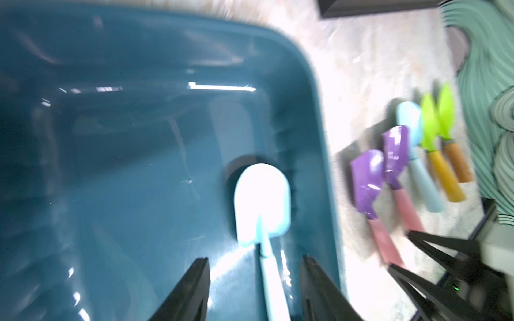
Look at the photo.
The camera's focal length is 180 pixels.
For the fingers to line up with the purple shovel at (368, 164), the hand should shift 7 inches to the right.
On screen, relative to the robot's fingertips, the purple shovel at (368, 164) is higher.
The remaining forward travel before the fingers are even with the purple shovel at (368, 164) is 7 inches.
